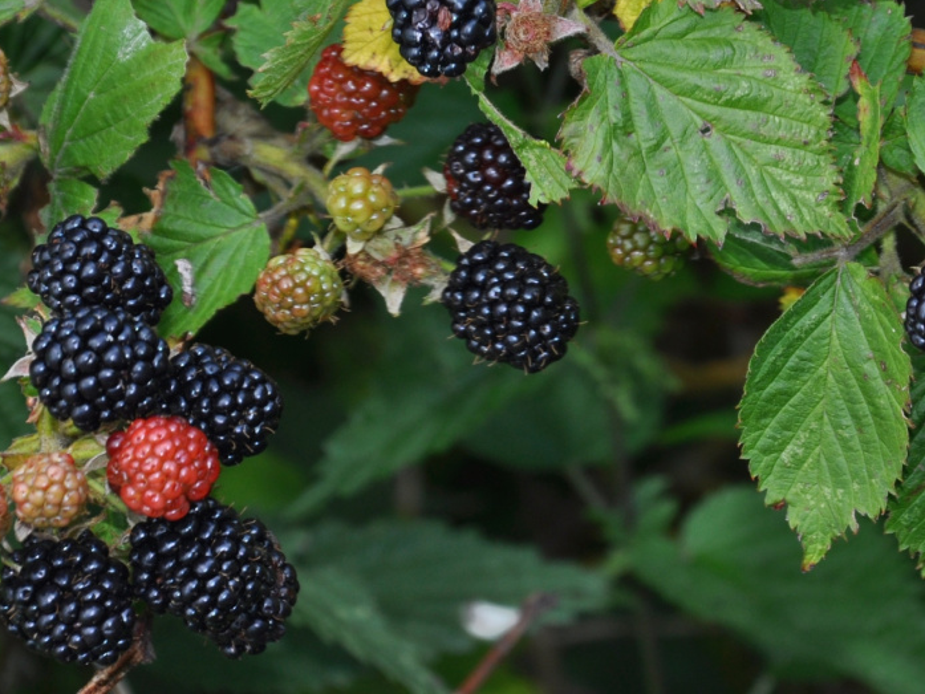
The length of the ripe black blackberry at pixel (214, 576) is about 0.023 m.
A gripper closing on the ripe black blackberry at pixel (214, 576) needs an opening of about 0.016 m.
